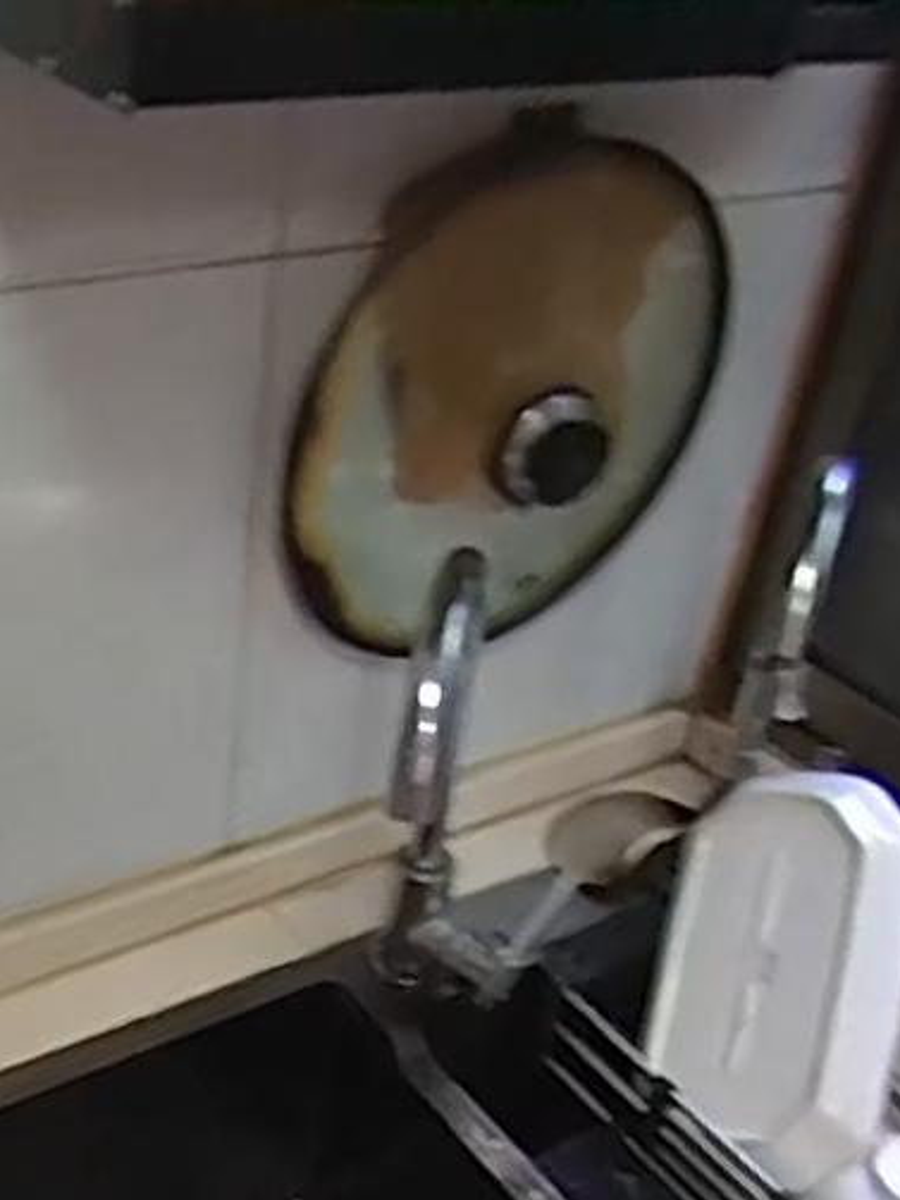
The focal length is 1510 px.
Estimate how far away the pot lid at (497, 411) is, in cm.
90.8
